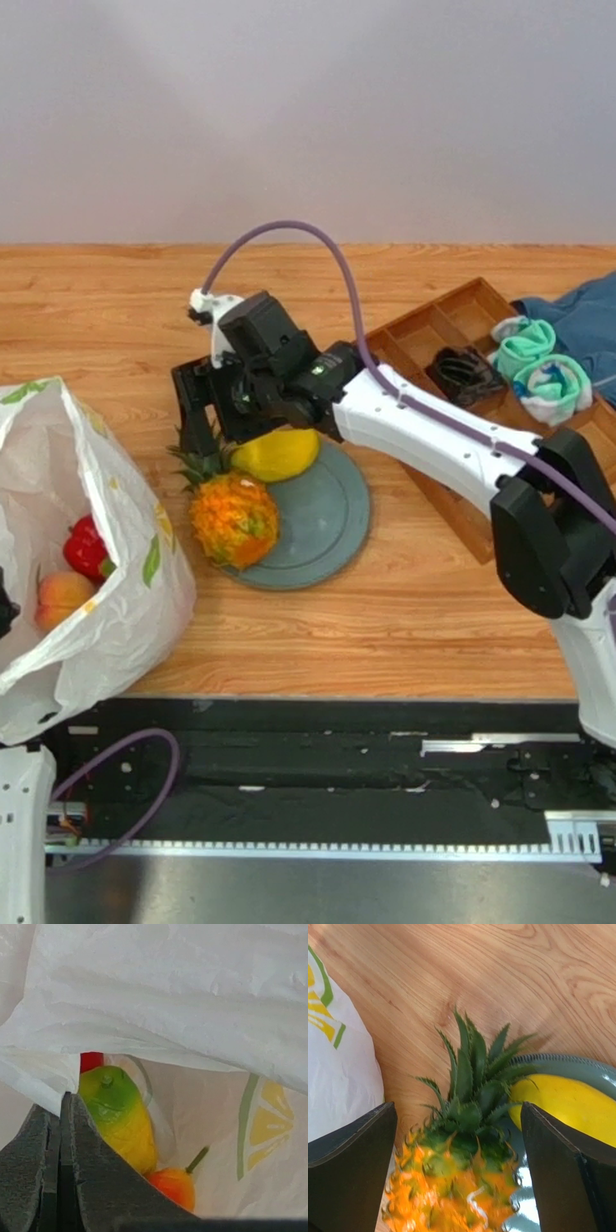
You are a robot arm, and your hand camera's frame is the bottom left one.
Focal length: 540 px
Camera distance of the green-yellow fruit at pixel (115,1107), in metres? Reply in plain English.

About 0.336 m.

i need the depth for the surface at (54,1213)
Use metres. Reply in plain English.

0.074 m from the camera.

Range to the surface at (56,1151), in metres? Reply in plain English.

Approximately 0.103 m.

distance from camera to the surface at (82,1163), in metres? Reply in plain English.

Maybe 0.096 m.

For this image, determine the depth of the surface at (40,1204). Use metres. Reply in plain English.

It's 0.078 m away.

